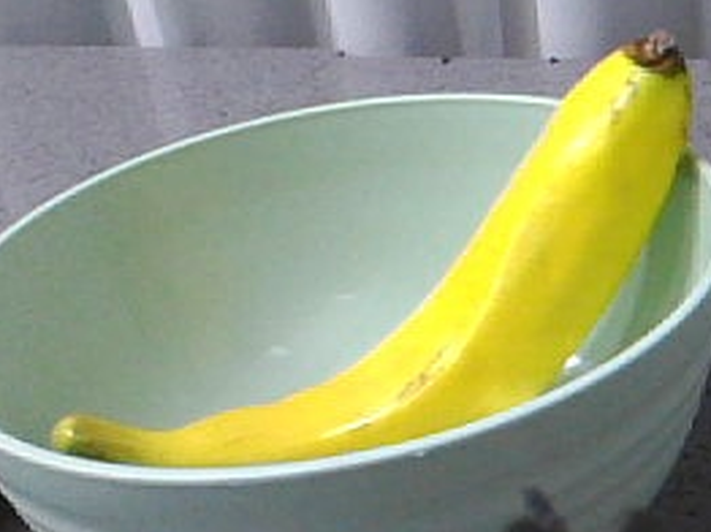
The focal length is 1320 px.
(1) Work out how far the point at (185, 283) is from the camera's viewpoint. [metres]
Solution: Approx. 0.422 metres.
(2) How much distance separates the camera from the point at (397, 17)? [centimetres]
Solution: Approx. 78.4 centimetres.
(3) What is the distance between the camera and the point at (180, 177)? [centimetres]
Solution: Approx. 42.1 centimetres.
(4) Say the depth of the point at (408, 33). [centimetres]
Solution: Approx. 78.8 centimetres.
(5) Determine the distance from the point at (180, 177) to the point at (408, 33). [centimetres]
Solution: Approx. 39.2 centimetres.
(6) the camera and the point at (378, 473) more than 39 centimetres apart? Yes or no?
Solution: No.
